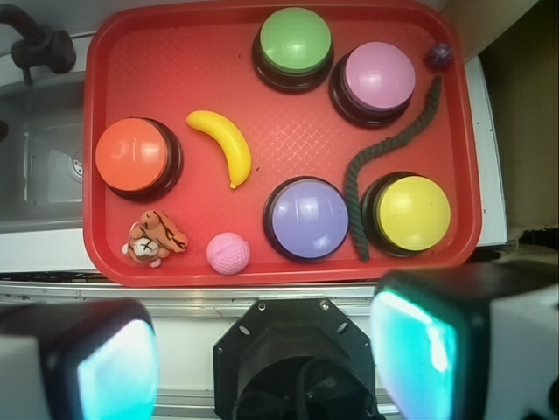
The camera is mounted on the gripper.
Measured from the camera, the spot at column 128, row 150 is 26.5 cm away.
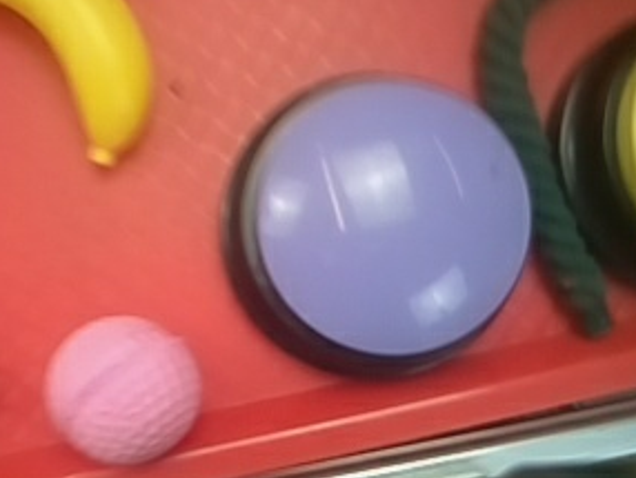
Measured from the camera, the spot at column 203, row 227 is 21.6 cm away.
